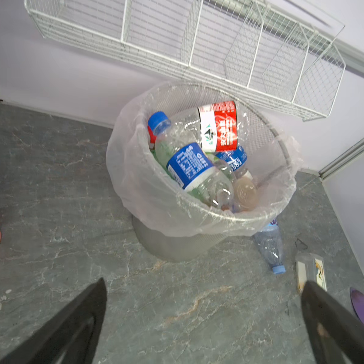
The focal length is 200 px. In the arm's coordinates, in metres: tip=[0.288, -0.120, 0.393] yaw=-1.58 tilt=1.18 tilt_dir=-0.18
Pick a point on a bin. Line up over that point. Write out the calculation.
Bin: at (171, 249)
Spot straight below the gripper: (118, 339)
Offset right in the image ≈ 0.063 m
Offset up in the image ≈ 0.134 m
Image right, in the arm's axes = (cos(yaw), sin(yaw)) = (cos(-1.58), sin(-1.58)) = (-0.009, -1.000)
Image up, in the arm's axes = (-sin(yaw), cos(yaw)) = (1.000, -0.009)
Move = offset right × image right + offset up × image up = 0.063 × (-0.009, -1.000) + 0.134 × (1.000, -0.009) = (0.133, -0.064) m
Goal = tip + move = (0.288, -0.120) + (0.133, -0.064) = (0.421, -0.184) m
Distance to move = √(0.133² + (-0.064)²) = 0.148 m
Lined up to begin with (within 0.02 m)? 0.148 ≥ 0.02, so no
